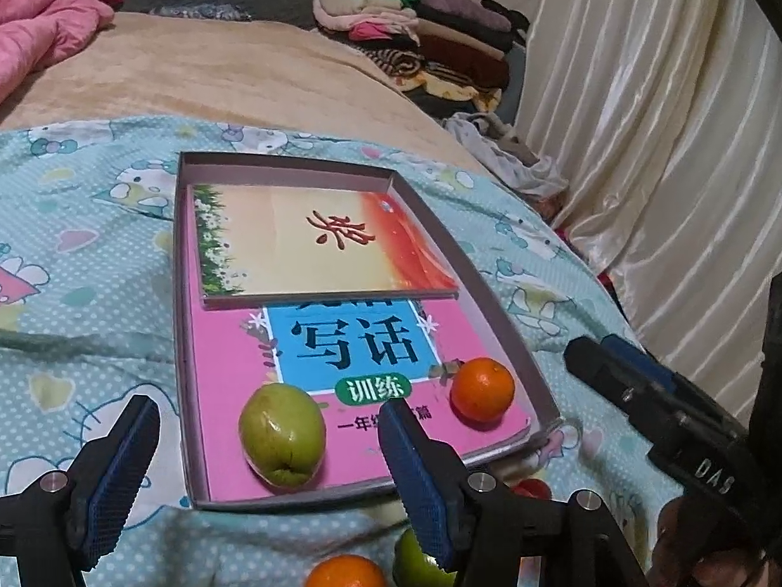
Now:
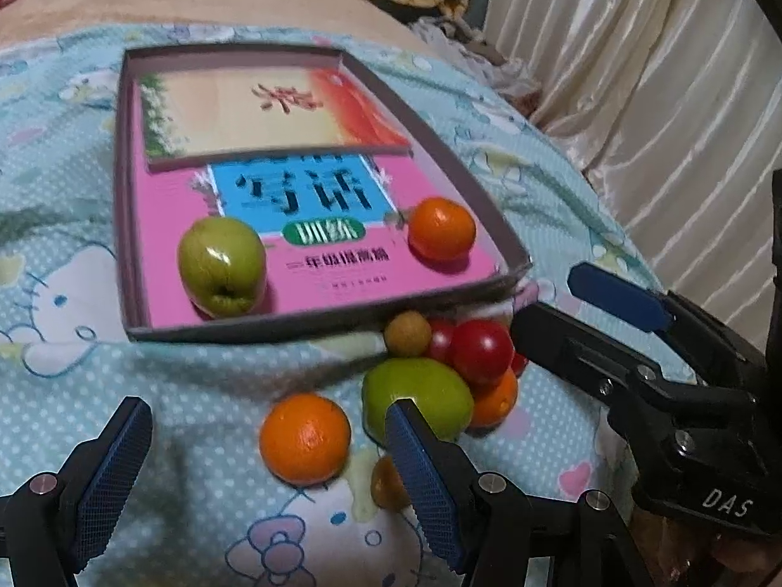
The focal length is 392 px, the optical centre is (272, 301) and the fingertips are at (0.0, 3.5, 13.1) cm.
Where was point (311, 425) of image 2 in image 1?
out of view
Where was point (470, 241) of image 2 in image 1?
[508, 402]
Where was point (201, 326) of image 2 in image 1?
[265, 503]
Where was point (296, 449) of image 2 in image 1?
out of view
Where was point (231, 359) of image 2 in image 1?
[288, 530]
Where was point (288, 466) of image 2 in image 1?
out of view
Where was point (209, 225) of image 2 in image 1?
[272, 397]
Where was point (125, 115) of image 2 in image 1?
[182, 237]
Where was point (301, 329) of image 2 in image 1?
[351, 497]
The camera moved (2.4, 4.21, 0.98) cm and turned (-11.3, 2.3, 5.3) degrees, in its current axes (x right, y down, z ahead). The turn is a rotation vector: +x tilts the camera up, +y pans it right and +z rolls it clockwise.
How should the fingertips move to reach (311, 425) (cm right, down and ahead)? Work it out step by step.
In image 1: out of view, so can't triangulate
Estimated depth ≈ 14.6 cm
Right of the camera ≈ 1.5 cm
Down from the camera ≈ 4.8 cm
Offset = (right, down, depth) - fingertips = (1.5, 4.8, 14.6) - (0.0, 3.5, 13.1) = (1.5, 1.3, 1.5) cm
Between the fingers? maybe
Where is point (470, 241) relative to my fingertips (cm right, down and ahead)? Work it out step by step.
In image 1: (508, 402)
Lens distortion: too large to triangulate
Estimated depth ≈ 20.6 cm
Right of the camera ≈ 11.5 cm
Down from the camera ≈ -3.5 cm
Offset = (right, down, depth) - fingertips = (11.5, -3.5, 20.6) - (0.0, 3.5, 13.1) = (11.5, -7.0, 7.5) cm
Between the fingers? no
